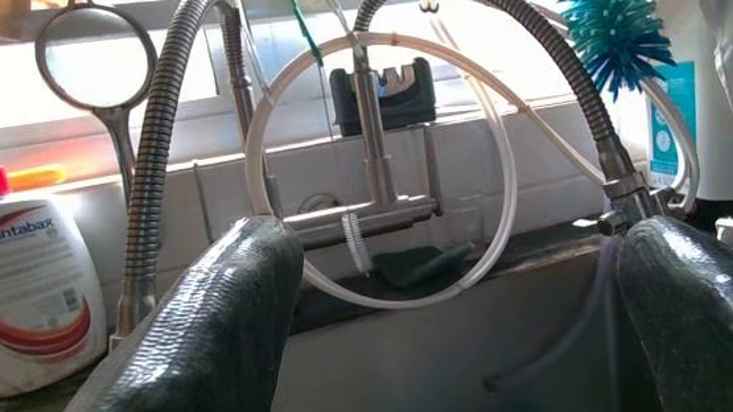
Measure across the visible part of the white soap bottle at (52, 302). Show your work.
Actual size ≈ 12.8 cm
Endpoints: (52, 198), (52, 382)
Size in the image = 382 − 198 = 184 px
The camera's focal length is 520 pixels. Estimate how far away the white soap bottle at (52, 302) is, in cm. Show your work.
Distance from the camera = focal length × actual size ÷ size in the image = 520 × 12.8 ÷ 184 = 36.2 cm
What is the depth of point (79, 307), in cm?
37.1
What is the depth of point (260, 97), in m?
0.40
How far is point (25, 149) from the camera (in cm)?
43.0
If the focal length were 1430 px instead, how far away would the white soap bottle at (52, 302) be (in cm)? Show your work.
Distance from the camera = focal length × actual size ÷ size in the image = 1430 × 12.8 ÷ 184 = 99.5 cm
